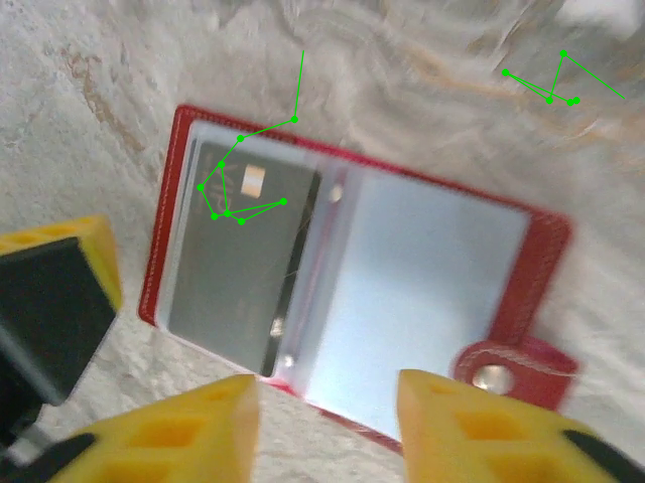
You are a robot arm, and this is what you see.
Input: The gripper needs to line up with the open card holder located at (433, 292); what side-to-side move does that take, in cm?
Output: 4 cm to the right, more or less.
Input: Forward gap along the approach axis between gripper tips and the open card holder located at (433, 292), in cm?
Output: Close to 5 cm.
